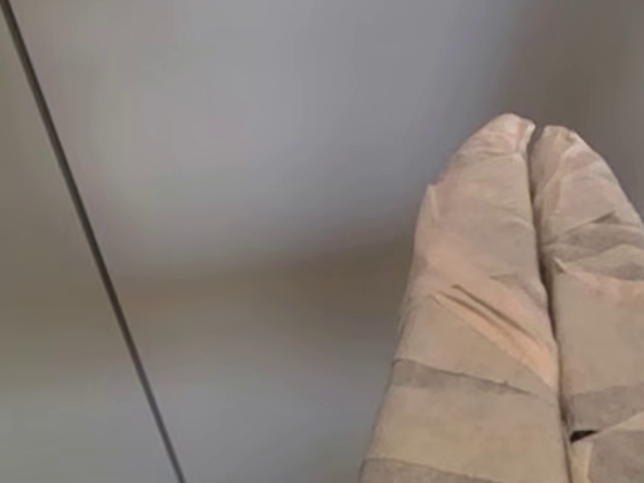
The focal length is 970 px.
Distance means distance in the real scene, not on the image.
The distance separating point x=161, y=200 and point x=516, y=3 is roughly 0.209m.
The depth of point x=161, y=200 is 0.524m.
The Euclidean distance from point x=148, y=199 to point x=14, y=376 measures 0.157m.
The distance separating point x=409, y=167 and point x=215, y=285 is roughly 0.133m.
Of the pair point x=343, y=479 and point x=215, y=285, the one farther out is point x=343, y=479.
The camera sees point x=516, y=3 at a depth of 0.477m.
